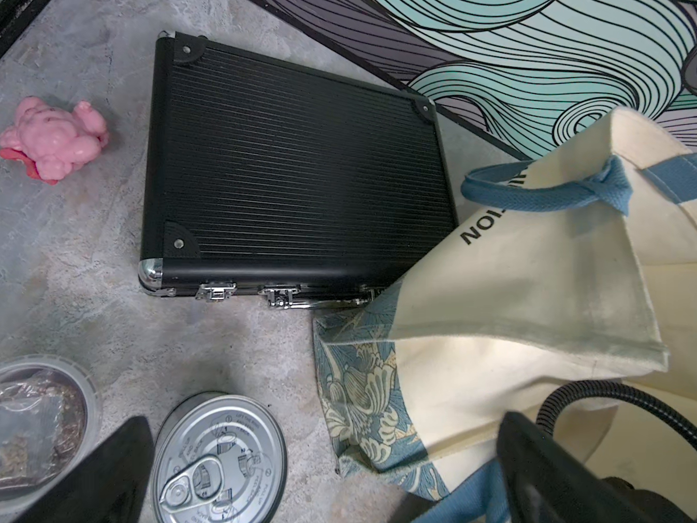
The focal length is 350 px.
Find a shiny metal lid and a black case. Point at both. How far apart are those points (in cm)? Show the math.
Shiny metal lid: pixel (218, 474), depth ≈ 19.2 cm
Black case: pixel (298, 191), depth ≈ 29.2 cm
Difference across the image ≈ 16.0 cm
Depth difference = 29.2 - 19.2 = 10.0 cm
Total distance = sqrt(difference across the image^2 + depth difference^2) = sqrt(16.0^2 + 10.0^2) = 18.9 cm
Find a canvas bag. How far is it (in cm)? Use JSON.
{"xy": [519, 280], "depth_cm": 19.0}
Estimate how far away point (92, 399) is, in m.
0.194
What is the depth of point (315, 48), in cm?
44.1
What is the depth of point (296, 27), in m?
0.467
